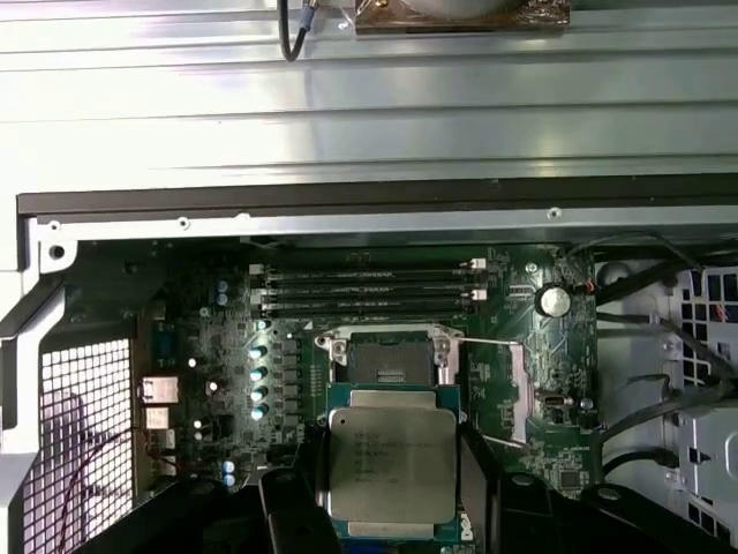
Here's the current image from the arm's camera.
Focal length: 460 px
How far away does the cpu at (390, 459) sit from the point where this was shot? [inches] No need to be exact. Maybe 6 in.
camera to pixel (59, 302) distance pls
[inches] No need to be exact. It's 7 in away.
I need to know if pixel (120, 216) is closer than 5 in to the camera. Write 1 for yes and 0 for no. 0
